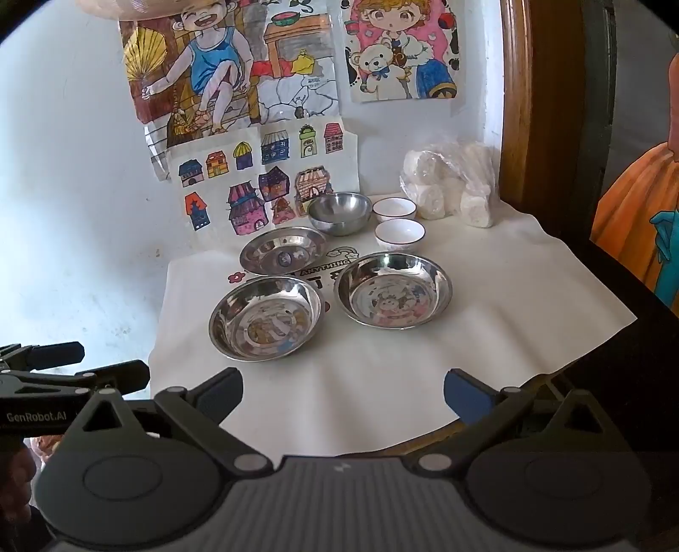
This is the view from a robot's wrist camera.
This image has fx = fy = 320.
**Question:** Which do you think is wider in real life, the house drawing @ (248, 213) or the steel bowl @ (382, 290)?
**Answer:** The steel bowl.

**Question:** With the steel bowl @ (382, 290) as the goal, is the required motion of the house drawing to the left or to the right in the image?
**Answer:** Right.

